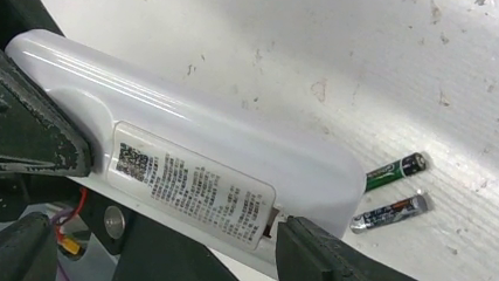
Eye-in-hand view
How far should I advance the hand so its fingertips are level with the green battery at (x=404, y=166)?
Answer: The green battery at (x=404, y=166): 8.5 cm.
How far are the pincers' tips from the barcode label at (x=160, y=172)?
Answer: 1.9 cm.
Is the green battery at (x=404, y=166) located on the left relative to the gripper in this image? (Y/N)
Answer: N
